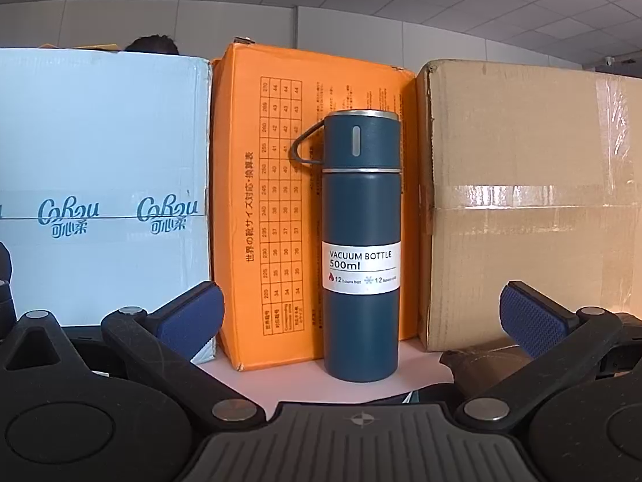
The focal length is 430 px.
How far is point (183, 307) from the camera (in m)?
0.105
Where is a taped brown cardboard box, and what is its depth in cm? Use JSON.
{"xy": [575, 202], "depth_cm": 39.4}
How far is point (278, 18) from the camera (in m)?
4.076
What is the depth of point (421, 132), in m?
0.416
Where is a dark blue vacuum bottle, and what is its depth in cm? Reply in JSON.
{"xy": [362, 248], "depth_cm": 33.7}
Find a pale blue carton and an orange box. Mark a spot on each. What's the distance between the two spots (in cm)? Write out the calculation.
Pale blue carton: at (58, 191), depth ~ 28.6 cm
Orange box: at (270, 202), depth ~ 36.7 cm
Difference across the image ~ 16.7 cm
Depth difference = 36.7 - 28.6 = 8.1 cm
Distance = sqrt(difference across the image**2 + depth difference**2) = sqrt(16.7**2 + 8.1**2) = 18.6 cm
